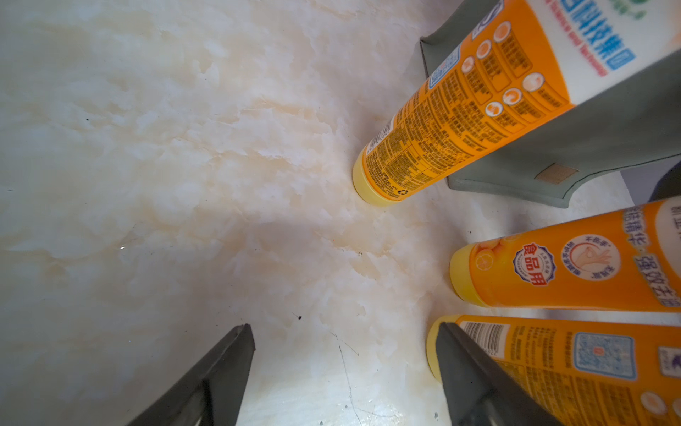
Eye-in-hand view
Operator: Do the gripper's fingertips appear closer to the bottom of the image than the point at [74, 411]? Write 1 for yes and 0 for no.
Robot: 0
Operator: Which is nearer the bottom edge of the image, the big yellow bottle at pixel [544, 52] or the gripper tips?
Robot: the gripper tips
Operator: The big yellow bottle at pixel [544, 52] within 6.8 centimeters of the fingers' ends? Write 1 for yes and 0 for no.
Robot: 0
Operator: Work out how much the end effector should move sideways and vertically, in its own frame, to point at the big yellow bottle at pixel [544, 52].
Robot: right 7.3 centimeters, up 9.5 centimeters
